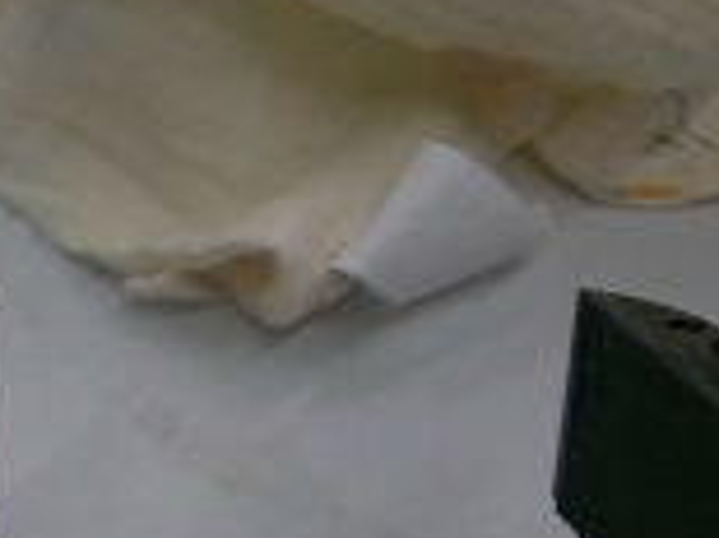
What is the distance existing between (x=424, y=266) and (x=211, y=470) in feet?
0.187

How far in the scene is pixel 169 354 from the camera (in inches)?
7.42

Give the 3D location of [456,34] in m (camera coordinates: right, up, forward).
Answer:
(0.017, 0.043, 0.192)

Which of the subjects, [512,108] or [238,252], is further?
[512,108]

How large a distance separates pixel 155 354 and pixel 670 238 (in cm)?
11.1

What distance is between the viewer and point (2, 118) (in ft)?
0.675

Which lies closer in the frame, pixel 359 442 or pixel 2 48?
pixel 359 442

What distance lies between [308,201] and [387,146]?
0.067 ft

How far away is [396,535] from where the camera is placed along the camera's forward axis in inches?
6.68

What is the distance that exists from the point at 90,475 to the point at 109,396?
0.66 inches

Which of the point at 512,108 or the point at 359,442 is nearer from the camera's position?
the point at 359,442

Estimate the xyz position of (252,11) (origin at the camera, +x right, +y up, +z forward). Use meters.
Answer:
(-0.022, 0.051, 0.203)

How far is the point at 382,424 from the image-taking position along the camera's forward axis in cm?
18.4

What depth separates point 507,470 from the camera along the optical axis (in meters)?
0.181

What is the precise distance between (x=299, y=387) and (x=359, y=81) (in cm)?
6.5

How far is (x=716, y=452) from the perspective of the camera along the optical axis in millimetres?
82

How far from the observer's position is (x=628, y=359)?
0.098m

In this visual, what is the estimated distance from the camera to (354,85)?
8.25 inches

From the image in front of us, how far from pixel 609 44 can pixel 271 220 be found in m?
0.070

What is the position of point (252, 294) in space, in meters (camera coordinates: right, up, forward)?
(-0.021, -0.005, 0.194)

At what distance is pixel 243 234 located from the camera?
0.193m
